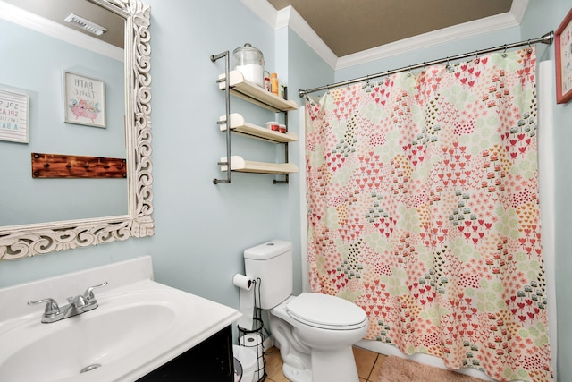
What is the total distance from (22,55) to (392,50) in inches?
102

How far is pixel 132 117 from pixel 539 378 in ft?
7.98

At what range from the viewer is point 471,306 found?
161cm

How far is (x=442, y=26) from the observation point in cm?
218

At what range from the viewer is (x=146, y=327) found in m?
0.94

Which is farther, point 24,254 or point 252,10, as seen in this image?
point 252,10

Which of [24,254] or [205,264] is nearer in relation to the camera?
[24,254]

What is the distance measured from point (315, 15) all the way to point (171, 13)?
116 cm

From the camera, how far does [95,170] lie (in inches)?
39.1

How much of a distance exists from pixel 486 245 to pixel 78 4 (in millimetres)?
2243

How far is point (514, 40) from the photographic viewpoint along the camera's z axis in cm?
204

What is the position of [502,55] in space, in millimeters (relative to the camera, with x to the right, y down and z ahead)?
(1222, -761, 1495)

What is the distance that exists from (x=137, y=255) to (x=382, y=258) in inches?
59.0

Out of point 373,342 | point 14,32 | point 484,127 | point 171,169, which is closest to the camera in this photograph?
point 14,32

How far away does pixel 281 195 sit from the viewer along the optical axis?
2.02m

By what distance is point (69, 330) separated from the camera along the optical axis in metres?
0.81

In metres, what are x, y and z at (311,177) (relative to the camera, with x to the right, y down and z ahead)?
(0.20, -0.11, 2.11)

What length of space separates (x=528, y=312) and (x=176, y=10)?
96.3 inches

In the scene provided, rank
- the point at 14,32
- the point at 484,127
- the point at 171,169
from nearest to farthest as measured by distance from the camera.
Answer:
the point at 14,32
the point at 171,169
the point at 484,127

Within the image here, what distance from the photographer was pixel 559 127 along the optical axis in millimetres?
1314

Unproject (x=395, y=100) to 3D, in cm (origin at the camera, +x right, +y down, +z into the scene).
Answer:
(73, -60, 176)

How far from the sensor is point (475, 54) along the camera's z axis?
1.52m

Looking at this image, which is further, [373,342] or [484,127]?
[373,342]
